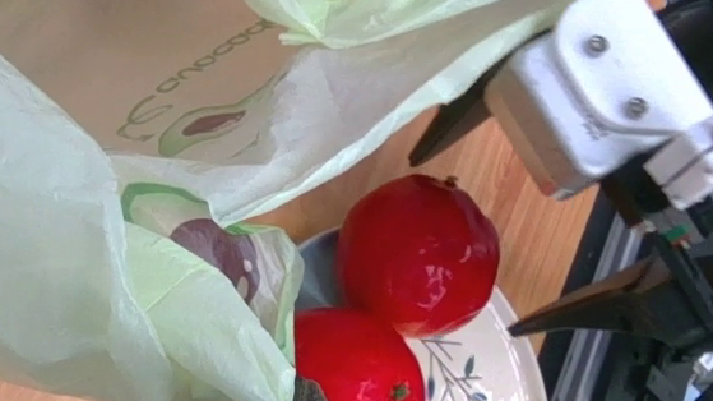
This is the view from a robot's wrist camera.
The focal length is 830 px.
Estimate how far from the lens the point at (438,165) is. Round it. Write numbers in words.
Forty-eight centimetres

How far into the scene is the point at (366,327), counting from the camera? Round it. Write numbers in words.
Thirty-four centimetres

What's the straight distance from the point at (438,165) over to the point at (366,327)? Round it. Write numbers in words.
Seventeen centimetres

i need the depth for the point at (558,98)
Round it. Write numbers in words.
Twenty-three centimetres

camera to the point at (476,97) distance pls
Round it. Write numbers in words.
Thirty-four centimetres

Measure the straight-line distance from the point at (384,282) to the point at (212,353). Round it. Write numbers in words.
Twenty-four centimetres

